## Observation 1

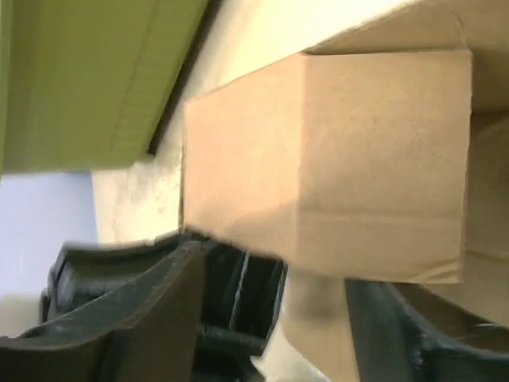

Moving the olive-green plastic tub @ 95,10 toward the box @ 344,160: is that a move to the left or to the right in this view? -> Right.
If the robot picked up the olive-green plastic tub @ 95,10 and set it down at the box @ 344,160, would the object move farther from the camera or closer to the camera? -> Closer.
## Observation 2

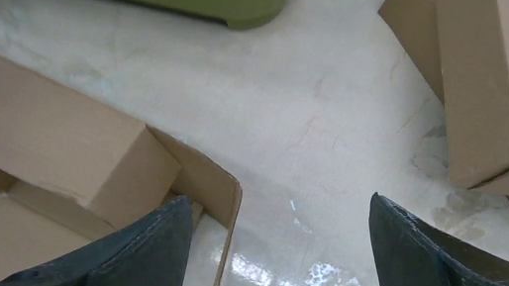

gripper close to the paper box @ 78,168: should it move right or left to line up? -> Left.
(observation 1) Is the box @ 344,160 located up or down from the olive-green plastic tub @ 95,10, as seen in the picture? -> Down.
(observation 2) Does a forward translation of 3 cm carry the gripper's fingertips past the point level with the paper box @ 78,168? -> No.
